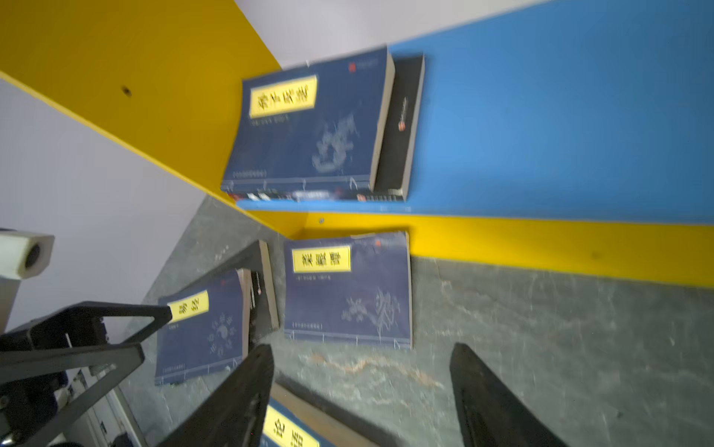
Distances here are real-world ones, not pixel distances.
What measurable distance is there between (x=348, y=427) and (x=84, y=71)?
395 mm

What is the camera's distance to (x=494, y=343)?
0.873ft

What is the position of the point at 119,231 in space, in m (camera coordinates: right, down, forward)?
(-0.492, 0.030, 0.509)

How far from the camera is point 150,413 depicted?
415 mm

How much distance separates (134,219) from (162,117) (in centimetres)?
42.7

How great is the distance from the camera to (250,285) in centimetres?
40.9

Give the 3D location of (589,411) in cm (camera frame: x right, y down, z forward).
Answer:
(20.2, 16.2, 22.0)

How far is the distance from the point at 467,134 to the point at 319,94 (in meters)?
0.15

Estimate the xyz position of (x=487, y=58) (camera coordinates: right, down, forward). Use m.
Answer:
(0.117, -0.135, 0.231)

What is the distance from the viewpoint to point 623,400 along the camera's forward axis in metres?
0.21

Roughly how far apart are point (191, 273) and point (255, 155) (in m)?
0.37

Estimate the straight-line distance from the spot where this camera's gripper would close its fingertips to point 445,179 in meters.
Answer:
0.15

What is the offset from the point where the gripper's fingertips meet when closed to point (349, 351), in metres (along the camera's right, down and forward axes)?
(-0.013, 0.114, 0.229)

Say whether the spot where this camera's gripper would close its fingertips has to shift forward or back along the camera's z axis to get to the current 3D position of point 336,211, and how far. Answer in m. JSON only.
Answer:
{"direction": "forward", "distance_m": 0.150}

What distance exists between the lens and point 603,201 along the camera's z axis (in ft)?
0.51

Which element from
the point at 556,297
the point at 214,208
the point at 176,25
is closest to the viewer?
the point at 176,25

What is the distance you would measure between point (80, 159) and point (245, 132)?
401 millimetres

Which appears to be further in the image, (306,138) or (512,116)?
(306,138)

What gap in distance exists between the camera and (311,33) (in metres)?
0.53

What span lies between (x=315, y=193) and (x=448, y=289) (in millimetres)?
195

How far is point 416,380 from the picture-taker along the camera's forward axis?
282 millimetres

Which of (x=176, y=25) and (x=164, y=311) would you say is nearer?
(x=176, y=25)

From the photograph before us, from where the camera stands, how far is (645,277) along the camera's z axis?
0.769 feet

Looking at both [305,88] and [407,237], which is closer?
[305,88]

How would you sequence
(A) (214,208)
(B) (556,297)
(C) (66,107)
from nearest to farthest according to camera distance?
1. (C) (66,107)
2. (B) (556,297)
3. (A) (214,208)

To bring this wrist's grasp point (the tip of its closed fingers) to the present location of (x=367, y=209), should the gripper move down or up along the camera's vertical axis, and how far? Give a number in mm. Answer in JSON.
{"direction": "up", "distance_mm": 56}

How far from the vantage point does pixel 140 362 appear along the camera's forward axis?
7.21 inches
